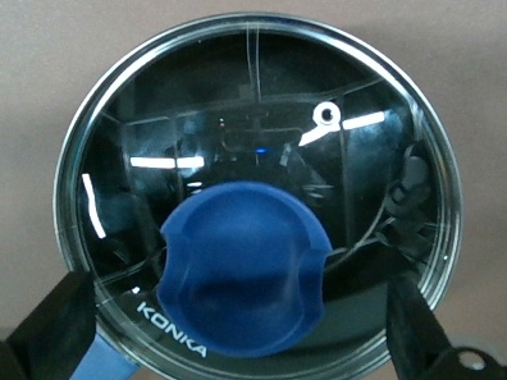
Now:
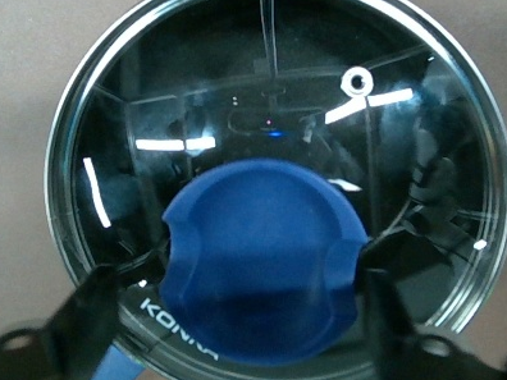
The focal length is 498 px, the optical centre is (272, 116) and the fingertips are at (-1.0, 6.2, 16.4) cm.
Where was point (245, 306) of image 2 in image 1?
[229, 307]
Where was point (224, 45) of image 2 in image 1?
[213, 74]
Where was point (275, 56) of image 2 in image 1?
[259, 87]
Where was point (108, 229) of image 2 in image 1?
[104, 240]
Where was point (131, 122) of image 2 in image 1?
[127, 141]
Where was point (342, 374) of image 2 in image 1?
[315, 370]
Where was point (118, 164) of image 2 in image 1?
[120, 183]
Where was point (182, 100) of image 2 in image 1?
[174, 121]
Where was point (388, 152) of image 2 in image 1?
[353, 174]
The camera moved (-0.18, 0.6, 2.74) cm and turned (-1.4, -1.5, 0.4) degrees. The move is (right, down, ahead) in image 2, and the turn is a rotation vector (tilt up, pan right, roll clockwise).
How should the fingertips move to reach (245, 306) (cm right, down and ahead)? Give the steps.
Same point in image 1: (229, 307)
Lens distortion: small
With the camera's turn undone = (229, 307) rotated by (1.4, 1.5, -0.4) degrees = (244, 293)
Disparity in y = 293 - 306 = -13 px
Pixels from centre = 293 - 116 = 177 px
Depth = (focal length * move down - pixels from centre * move ahead) / disparity = (498 * 0.6 - 177 * 2.74) / (-13) = (298.8 - 484.98) / (-13) = -186.18 / (-13) = 14.3 cm
Right of the camera = (x - centre x) * depth / focal length = (245 - 272) * 14.3 / 498 = -0.8 cm
Down from the camera = (y - centre y) * depth / focal length = (306 - 116) * 14.3 / 498 = 5.5 cm
From the fingertips = (right, down, depth) - fingertips = (-0.8, 5.5, 14.3) - (-1.0, 6.2, 16.4) = (0.2, -0.7, -2.1) cm
Would the fingertips close on that exact spot? yes
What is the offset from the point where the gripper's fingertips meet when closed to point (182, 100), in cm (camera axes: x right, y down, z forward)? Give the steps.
Same point in image 1: (174, 121)
Lens distortion: small
With the camera's turn undone = (174, 121) rotated by (1.4, 1.5, -0.4) degrees = (187, 109)
Disparity in y = 109 - 100 = 9 px, too small to triangulate
Depth by eye ≈ 17.6 cm
Right of the camera = (x - centre x) * depth / focal length = (182 - 272) * 17.6 / 498 = -3.2 cm
Down from the camera = (y - centre y) * depth / focal length = (100 - 116) * 17.6 / 498 = -0.6 cm
From the fingertips = (right, down, depth) - fingertips = (-3.2, -0.6, 17.6) - (-1.0, 6.2, 16.4) = (-2.2, -6.8, 1.2) cm
Would the fingertips close on that exact spot? no
